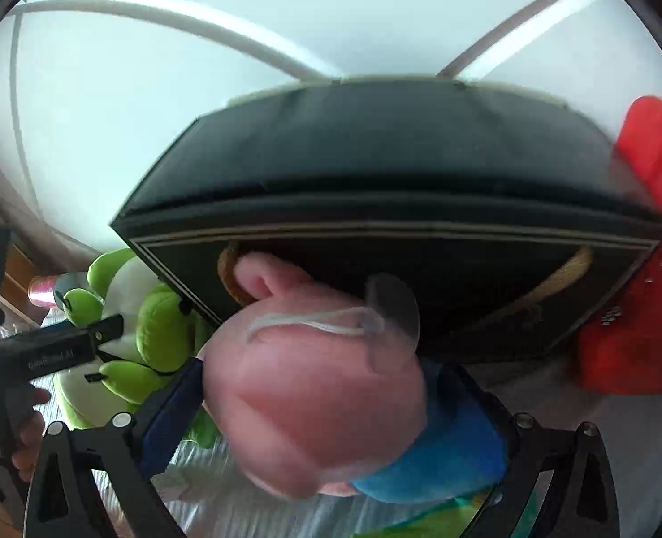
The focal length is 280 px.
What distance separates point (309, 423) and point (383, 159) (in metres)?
0.09

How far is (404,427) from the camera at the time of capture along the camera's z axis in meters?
0.09

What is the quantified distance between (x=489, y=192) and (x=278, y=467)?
0.11 m

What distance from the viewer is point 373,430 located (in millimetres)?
82

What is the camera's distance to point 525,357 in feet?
0.59

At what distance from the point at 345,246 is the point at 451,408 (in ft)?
0.25

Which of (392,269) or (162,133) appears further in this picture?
(162,133)

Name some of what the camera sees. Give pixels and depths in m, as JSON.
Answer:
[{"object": "pig toy", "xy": [321, 401], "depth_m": 0.079}]

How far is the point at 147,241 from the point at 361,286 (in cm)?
9.8

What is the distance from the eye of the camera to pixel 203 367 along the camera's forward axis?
0.328 ft

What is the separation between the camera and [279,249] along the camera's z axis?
10.0 centimetres

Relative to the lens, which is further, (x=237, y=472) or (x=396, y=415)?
(x=237, y=472)

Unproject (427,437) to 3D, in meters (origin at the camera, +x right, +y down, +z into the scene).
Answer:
(0.040, 0.068, 0.093)

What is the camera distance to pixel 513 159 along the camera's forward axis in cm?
7.9

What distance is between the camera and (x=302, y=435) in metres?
0.08

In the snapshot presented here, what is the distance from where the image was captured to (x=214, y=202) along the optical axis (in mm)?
92

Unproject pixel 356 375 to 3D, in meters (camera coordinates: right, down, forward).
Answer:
(0.008, 0.033, 0.082)

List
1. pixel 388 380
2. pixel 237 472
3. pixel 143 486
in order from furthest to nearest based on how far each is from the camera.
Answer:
pixel 237 472 → pixel 388 380 → pixel 143 486
